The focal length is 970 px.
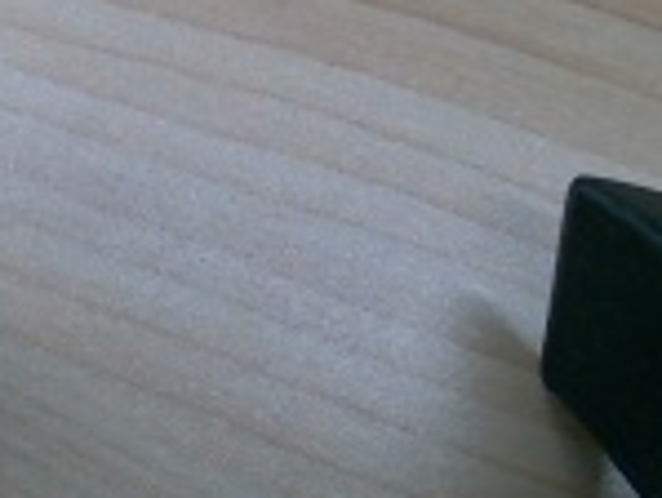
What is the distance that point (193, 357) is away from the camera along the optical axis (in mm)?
105

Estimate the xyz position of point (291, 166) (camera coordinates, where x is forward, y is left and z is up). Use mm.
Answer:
(118, 5, 10)

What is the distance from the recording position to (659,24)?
139 millimetres

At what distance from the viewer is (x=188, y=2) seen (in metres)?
0.12

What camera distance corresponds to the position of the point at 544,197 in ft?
0.41

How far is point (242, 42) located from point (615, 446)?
6.4 centimetres

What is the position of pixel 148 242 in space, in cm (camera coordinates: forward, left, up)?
(11.0, 2.1, 0.1)

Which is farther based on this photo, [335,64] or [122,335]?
[335,64]

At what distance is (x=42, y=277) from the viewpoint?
10.5cm

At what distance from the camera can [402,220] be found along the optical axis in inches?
4.65

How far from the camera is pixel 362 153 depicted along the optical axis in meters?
0.12

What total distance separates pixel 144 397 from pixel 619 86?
74 millimetres

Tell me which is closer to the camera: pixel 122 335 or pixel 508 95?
pixel 122 335

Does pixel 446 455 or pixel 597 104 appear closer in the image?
pixel 446 455

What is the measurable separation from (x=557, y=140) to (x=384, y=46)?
24mm

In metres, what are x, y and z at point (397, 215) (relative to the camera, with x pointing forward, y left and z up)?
(0.118, -0.007, 0.004)

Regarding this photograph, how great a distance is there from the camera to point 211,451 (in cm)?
10.2

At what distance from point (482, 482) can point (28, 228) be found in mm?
55

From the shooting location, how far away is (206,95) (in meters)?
0.12

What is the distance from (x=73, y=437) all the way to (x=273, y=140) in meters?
0.04

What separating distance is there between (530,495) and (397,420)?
0.58 inches
